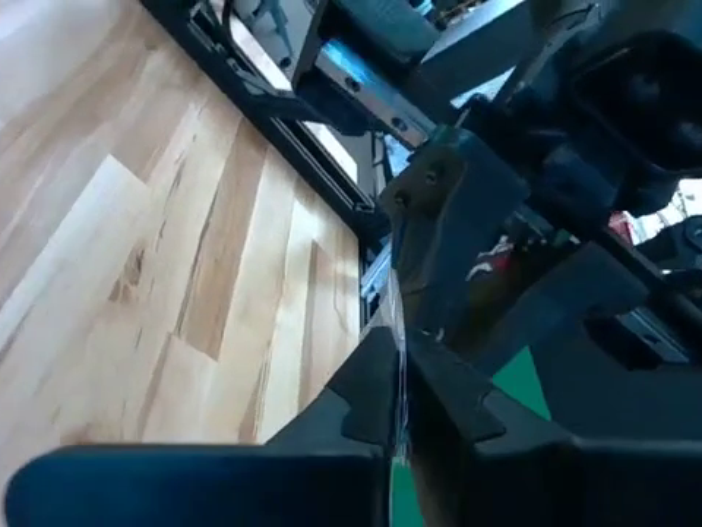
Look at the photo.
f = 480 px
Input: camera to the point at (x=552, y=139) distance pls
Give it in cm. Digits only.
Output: 14.9
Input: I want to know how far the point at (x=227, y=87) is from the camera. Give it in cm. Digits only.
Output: 51.2
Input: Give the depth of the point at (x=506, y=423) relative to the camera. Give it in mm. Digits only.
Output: 62
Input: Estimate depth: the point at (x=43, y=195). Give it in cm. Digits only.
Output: 27.8
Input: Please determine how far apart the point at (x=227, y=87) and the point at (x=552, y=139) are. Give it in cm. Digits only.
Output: 44.0
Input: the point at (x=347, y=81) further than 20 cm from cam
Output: No
